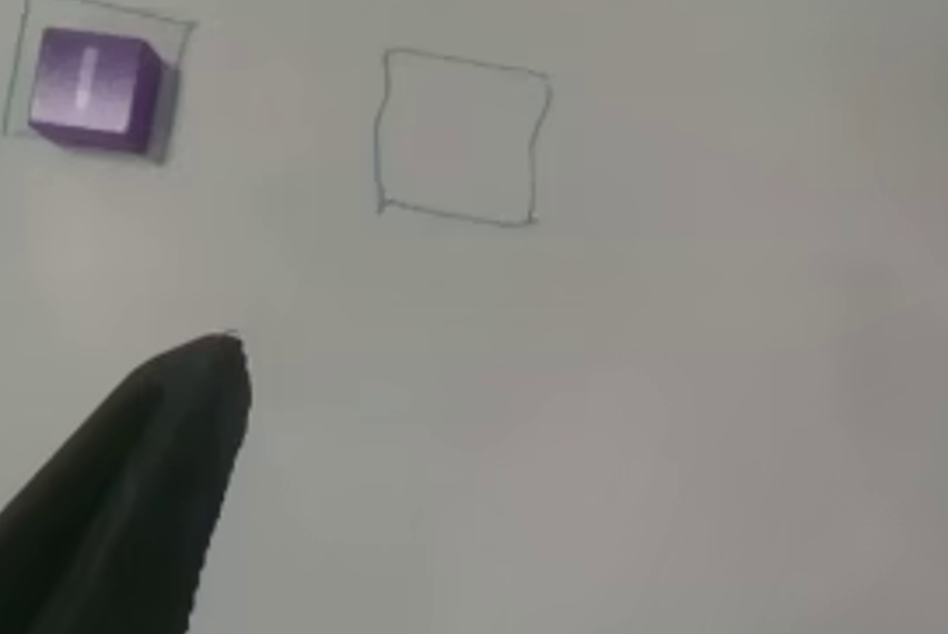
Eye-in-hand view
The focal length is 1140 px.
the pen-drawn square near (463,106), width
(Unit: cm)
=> 5 centimetres.
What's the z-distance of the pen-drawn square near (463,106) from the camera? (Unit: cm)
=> 34 centimetres.
